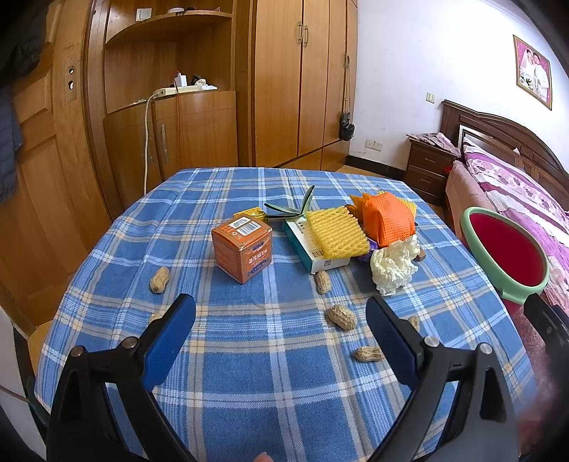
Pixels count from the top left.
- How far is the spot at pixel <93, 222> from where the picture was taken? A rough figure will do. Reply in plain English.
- From where the picture was taken, the spot at pixel <93, 222> is about 23 inches away.
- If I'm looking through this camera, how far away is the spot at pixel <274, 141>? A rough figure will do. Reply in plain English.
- The spot at pixel <274, 141> appears at a camera distance of 40 inches.
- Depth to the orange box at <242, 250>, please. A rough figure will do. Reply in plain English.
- The scene depth at the orange box at <242, 250> is 7 inches.
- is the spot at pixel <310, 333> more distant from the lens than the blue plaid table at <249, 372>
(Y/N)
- Y
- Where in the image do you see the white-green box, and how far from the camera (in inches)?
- <312, 249>, 9 inches
